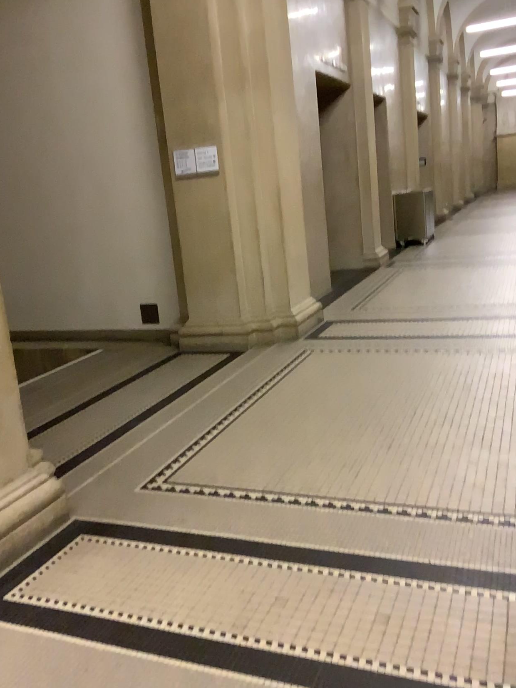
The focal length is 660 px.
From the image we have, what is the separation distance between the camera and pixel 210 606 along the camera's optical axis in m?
2.32

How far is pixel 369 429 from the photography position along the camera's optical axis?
381 centimetres

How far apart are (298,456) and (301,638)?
1410 mm

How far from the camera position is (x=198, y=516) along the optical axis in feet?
9.86

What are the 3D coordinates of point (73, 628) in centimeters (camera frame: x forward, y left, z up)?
(230, 63, -97)

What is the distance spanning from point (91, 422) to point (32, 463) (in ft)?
4.29

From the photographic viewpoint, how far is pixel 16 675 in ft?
6.83

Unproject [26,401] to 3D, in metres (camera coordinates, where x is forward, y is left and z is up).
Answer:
(4.84, 1.69, -0.42)

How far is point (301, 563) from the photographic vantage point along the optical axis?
8.43 ft

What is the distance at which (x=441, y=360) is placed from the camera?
196 inches

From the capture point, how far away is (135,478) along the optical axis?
3446 mm

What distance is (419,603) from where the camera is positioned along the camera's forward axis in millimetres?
2272

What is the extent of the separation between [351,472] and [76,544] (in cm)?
132

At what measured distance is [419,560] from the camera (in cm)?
253

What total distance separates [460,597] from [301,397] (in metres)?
2.24

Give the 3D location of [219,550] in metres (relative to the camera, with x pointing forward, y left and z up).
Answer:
(2.72, 0.15, -0.83)

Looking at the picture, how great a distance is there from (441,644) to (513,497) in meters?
1.00
